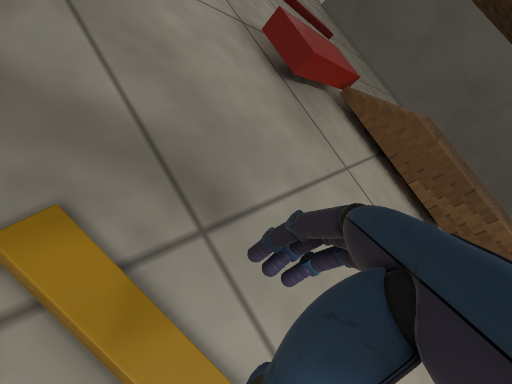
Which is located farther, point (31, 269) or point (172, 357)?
point (172, 357)

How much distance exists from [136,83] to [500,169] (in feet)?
12.702

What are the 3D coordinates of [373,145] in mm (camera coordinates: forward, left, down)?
(1226, -527, -209)

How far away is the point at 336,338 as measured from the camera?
0.252ft

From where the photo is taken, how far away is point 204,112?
1.569 ft

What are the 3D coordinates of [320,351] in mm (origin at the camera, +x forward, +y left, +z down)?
(78, -18, 46)

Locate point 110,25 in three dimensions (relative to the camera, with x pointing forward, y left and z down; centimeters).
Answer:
(43.5, 23.2, -26.5)

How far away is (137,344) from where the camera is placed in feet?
0.690

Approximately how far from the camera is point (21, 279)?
0.194m

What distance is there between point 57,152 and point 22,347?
0.564ft

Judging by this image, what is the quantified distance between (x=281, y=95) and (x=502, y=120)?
3366 mm

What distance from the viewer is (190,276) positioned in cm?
29.3

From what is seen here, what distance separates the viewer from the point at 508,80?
283.1cm

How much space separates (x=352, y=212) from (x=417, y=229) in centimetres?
3.5

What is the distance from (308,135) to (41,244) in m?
0.659

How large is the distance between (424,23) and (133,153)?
3952 millimetres

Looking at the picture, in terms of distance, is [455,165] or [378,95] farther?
[378,95]

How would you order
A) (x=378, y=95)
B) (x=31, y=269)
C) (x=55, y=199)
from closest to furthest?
(x=31, y=269) < (x=55, y=199) < (x=378, y=95)

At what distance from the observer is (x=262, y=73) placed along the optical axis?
2.552 feet

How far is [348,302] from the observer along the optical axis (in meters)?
0.079

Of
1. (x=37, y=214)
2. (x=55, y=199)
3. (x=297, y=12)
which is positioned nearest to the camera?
(x=37, y=214)

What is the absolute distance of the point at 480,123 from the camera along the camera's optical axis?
3022 millimetres

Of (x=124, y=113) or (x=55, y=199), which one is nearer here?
(x=55, y=199)
